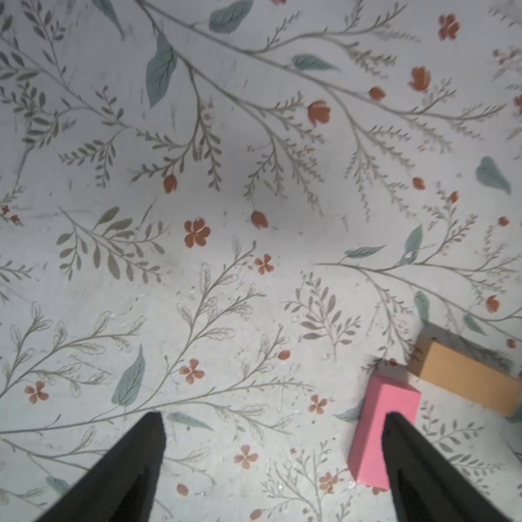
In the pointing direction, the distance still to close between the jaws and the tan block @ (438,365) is 8 centimeters.
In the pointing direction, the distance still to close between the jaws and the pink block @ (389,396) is 6 centimeters.
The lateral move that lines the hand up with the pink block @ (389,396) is 7 centimeters to the right.
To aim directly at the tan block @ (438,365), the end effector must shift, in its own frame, down.
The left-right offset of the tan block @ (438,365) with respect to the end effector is 11 centimeters to the right.
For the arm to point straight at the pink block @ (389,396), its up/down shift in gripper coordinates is 6 centimeters down.
